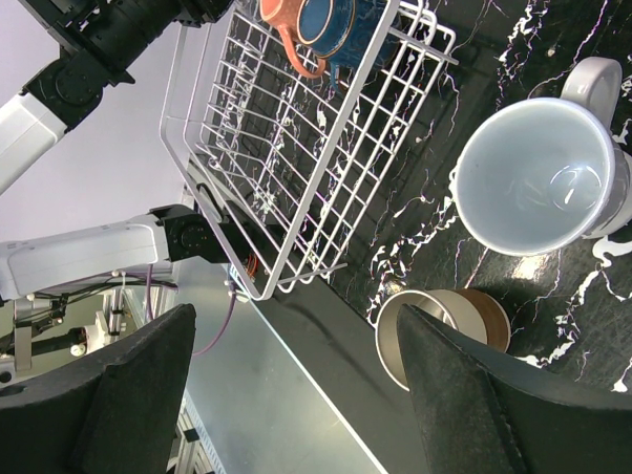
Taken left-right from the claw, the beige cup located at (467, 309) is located 12.5cm to the right.
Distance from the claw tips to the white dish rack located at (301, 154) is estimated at 42.7cm.
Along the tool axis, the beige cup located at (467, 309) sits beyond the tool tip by 8.2cm.
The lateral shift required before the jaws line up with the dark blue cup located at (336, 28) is 3.4cm to the right.
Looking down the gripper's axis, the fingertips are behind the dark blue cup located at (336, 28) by 28.9cm.
